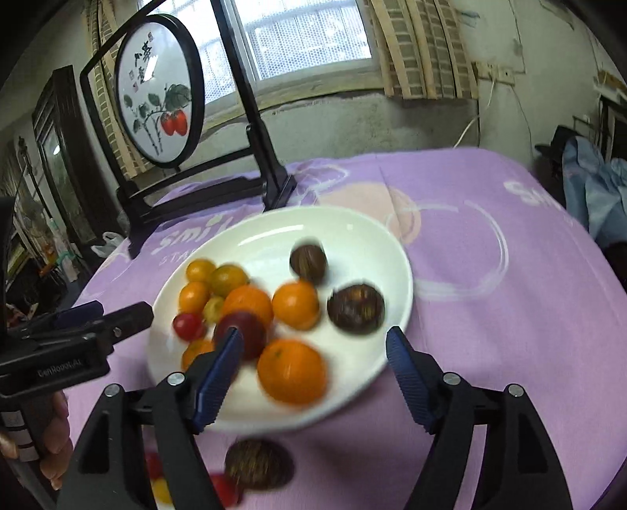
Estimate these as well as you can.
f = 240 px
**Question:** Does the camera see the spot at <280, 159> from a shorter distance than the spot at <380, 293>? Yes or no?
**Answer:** No.

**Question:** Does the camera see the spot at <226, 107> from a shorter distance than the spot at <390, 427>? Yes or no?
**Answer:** No.

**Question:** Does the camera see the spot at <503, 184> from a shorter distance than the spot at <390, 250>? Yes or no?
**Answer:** No.

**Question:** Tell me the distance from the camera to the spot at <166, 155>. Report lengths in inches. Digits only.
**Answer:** 13.8

